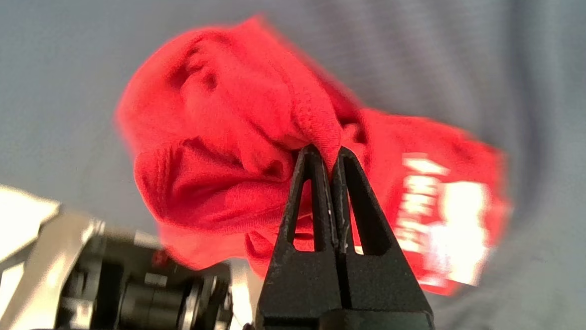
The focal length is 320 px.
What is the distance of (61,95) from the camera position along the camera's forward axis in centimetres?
25.1

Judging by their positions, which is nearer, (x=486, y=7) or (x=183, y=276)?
(x=486, y=7)

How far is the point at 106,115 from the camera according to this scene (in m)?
0.255

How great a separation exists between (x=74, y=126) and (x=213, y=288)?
19.75 inches

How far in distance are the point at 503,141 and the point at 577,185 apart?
9.7 cm

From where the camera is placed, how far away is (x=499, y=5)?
0.869 feet

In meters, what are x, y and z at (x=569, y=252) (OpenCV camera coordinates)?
(0.281, 0.089, 0.319)

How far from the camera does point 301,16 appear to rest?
0.255 meters

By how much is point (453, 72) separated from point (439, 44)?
0.087 feet

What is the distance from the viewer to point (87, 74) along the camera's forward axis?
249 mm

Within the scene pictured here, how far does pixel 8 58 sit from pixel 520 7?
0.412 meters

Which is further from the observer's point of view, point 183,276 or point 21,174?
point 183,276

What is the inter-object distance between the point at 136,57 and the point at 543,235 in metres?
0.405

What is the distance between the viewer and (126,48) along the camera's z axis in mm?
249

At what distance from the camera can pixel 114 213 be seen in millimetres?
271

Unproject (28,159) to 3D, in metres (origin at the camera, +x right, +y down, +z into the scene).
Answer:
(-0.211, -0.004, 0.258)

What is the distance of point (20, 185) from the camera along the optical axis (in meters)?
0.263

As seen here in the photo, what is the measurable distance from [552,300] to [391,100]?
279 mm

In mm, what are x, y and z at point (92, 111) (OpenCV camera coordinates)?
(-158, -42, 254)

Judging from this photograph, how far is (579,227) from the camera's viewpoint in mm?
315
